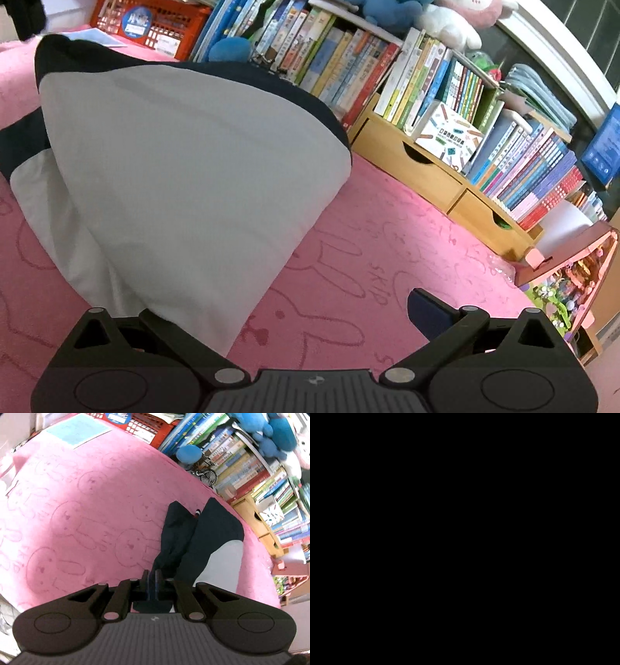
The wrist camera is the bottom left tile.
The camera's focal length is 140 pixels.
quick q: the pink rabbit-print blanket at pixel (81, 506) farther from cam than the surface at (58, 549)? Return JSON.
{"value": true}

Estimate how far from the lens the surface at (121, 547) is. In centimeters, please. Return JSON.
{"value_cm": 28.0}

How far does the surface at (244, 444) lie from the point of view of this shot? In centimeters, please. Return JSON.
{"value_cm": 32.1}

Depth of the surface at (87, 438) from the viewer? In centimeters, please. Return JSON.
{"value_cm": 32.6}

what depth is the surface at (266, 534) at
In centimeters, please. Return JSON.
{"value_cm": 49.7}

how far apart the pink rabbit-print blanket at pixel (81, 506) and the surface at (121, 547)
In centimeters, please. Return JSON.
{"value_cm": 12.1}

